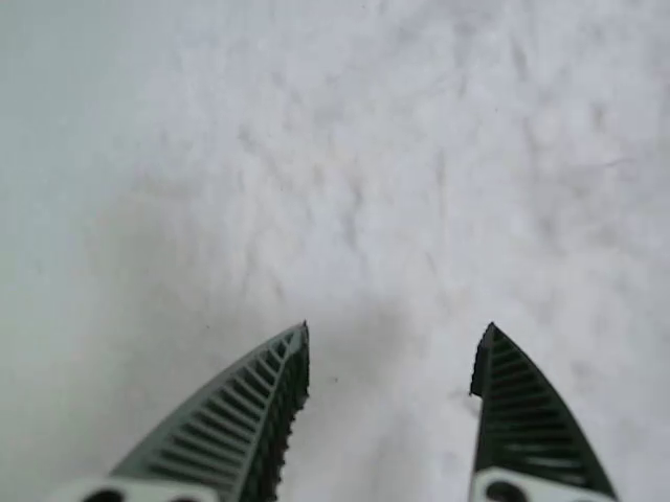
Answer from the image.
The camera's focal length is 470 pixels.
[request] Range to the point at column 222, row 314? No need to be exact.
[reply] 18 cm
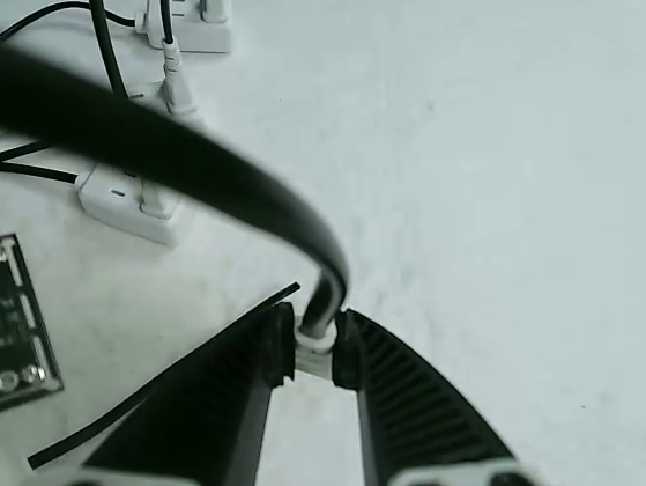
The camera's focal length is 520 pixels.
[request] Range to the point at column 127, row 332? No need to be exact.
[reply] 23 cm
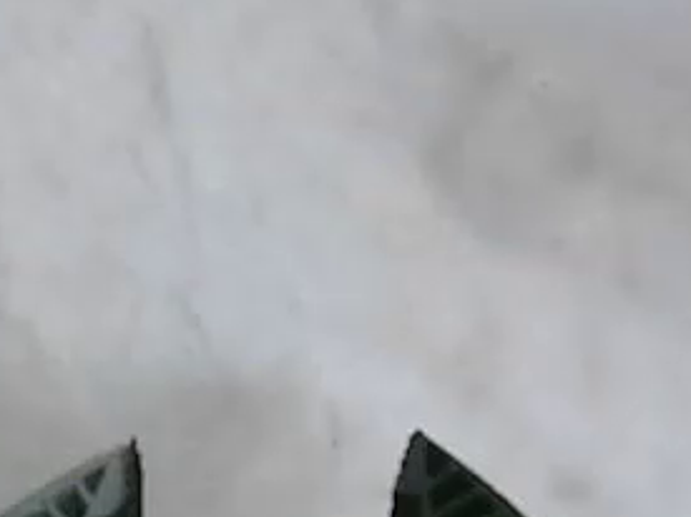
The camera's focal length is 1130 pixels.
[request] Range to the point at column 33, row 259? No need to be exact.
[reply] 16 cm
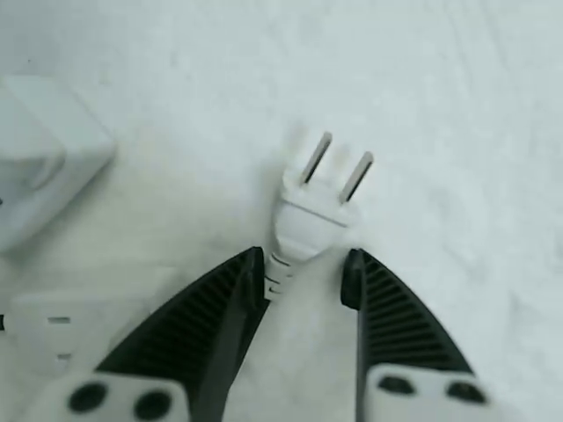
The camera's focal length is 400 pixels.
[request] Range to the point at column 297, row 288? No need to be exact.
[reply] 12 cm
